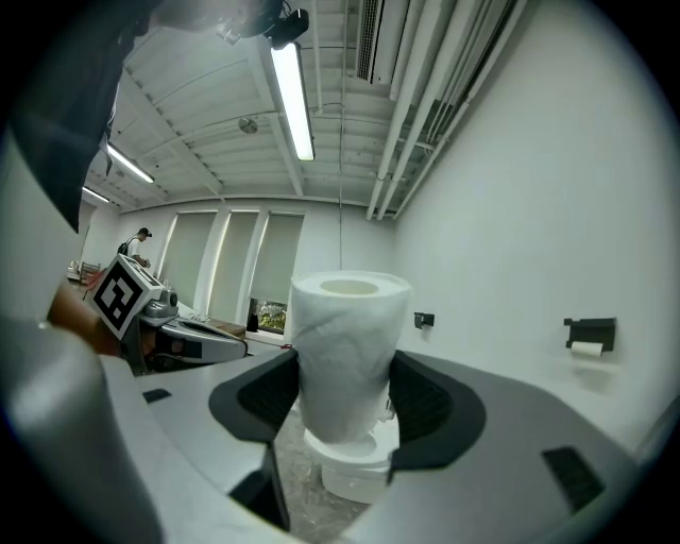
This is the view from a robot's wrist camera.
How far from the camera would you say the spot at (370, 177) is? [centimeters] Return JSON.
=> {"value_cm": 216.5}
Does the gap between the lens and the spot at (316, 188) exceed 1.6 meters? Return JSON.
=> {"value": true}
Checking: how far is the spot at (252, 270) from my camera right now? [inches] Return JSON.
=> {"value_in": 98.9}
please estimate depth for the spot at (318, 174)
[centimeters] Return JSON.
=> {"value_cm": 221.3}
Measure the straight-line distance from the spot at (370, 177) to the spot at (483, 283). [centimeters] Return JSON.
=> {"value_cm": 208.8}
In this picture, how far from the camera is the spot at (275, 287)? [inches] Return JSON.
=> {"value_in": 98.2}
